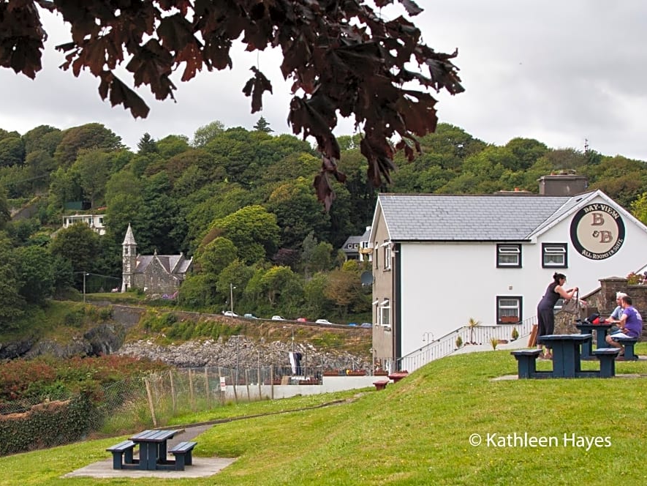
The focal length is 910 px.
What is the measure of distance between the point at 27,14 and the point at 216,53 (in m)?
0.91

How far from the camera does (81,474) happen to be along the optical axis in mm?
14503

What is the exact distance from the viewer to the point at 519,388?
45.7 ft

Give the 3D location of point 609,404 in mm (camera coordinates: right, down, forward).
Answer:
(3709, 2092, 11824)

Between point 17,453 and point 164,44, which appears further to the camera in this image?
point 17,453

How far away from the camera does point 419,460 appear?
33.3 feet

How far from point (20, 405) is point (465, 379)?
1300 centimetres

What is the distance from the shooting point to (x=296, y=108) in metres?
4.18

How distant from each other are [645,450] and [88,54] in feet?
24.2

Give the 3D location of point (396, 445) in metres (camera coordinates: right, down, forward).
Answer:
(0.91, 2.51, 11.29)

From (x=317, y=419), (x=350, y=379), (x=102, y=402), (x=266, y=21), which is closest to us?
(x=266, y=21)

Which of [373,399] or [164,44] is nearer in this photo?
[164,44]

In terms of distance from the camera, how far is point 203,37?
170 inches

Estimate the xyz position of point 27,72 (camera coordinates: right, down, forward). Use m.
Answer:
(-1.44, -0.83, 4.42)

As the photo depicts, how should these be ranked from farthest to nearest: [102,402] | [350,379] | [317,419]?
1. [350,379]
2. [102,402]
3. [317,419]

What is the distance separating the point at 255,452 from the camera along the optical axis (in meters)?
16.1

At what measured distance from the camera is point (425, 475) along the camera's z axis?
937 cm

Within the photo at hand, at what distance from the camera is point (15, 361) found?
28.2 metres

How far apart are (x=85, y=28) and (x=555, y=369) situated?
12.3m

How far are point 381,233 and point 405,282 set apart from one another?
4246 millimetres

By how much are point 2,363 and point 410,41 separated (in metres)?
26.5

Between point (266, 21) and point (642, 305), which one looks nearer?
point (266, 21)

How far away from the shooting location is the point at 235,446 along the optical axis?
17.2 metres
